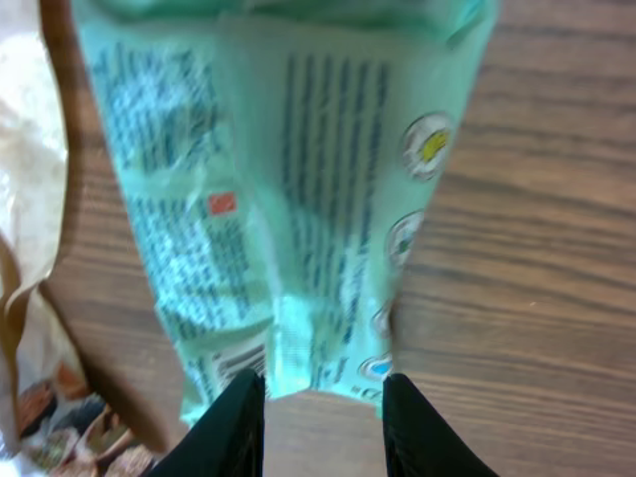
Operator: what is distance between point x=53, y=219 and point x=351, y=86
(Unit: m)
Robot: about 0.091 m
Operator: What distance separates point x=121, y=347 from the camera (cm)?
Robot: about 15.8 cm
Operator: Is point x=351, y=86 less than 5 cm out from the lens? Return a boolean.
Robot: false
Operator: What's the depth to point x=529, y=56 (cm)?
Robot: about 9.7 cm
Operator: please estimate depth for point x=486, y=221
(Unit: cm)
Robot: about 12.1 cm
